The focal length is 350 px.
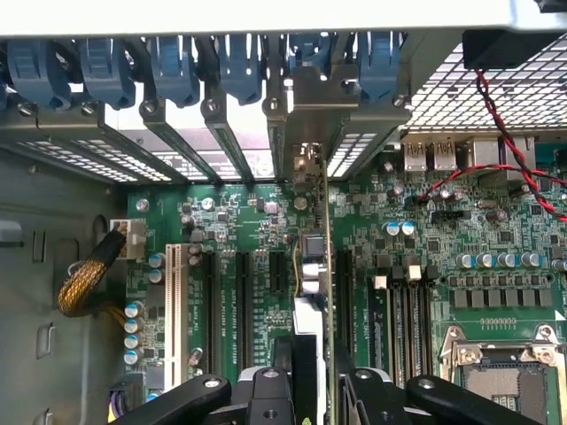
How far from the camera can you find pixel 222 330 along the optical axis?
21.5 centimetres

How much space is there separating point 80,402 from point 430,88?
22.7 centimetres

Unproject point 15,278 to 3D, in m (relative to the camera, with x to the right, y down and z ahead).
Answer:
(-0.109, 0.025, 0.141)

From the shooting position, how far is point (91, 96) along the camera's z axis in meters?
0.113

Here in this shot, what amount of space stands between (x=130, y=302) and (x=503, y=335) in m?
0.232

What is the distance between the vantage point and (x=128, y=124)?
120 mm

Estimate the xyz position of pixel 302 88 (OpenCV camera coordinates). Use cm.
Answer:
(0.6, -4.0, 10.9)

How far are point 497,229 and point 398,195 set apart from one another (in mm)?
67

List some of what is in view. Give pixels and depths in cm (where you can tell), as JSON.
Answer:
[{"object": "gpu", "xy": [313, 265]}, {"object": "motherboard", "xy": [496, 229], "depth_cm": 21.9}]

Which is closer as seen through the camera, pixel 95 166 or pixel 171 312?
pixel 95 166

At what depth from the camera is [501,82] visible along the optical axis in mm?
133

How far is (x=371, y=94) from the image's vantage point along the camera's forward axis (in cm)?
10.7

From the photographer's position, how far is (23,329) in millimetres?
145

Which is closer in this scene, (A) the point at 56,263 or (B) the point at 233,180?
(A) the point at 56,263

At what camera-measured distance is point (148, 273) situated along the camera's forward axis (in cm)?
21.7

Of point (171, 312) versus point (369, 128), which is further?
point (171, 312)

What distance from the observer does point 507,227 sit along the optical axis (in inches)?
8.63

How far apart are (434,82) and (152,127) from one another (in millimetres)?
107
